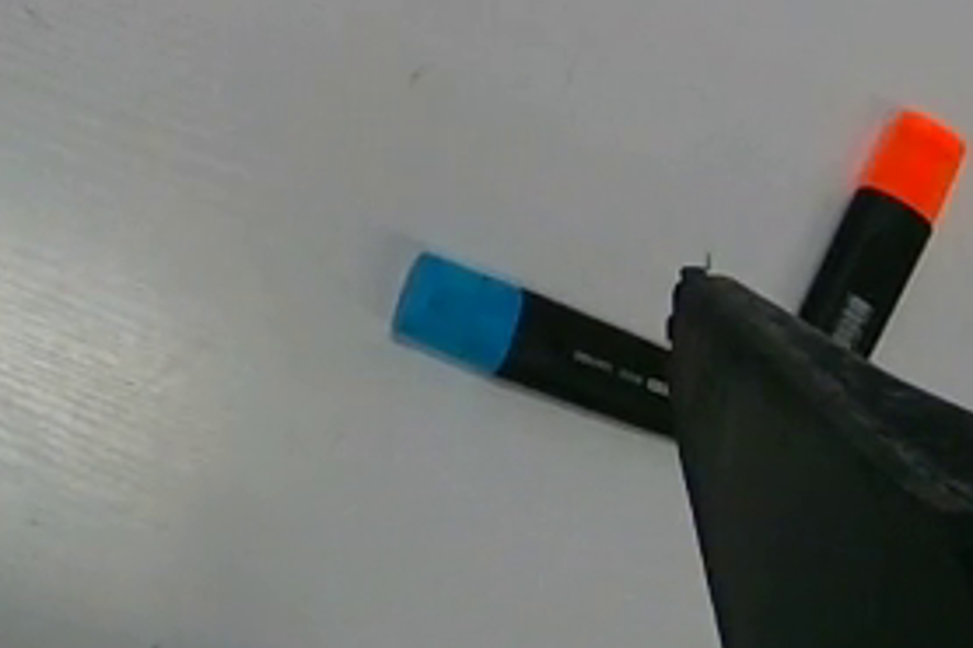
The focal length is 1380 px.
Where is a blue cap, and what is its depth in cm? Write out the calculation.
Position in the image: (463, 316)
Edges: (401, 291), (512, 333)
Size in the image = sqrt((512 - 401)^2 + (333 - 291)^2) = 119 px
Actual size ≈ 3.4 cm
Depth = focal length * actual size / size in the image = 1380 * 3.4 / 119 = 39.4 cm
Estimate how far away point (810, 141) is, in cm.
44.8
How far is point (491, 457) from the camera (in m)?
0.40
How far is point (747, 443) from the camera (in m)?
0.12
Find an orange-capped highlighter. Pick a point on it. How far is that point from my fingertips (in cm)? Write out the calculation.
Where the fingertips would meet: at (287, 292), depth ≈ 14.9 cm
Orange-capped highlighter: at (908, 180), depth ≈ 43.4 cm
Forward = object depth - fingertip depth = 43.4 - 14.9 = 28.5 cm
Right of the fingertips ≈ 18.5 cm
Down from the fingertips ≈ -0.3 cm
Distance = sqrt(forward^2 + right^2 + down^2) = sqrt(28.5^2 + 18.5^2 + (-0.3)^2) = 34.0 cm
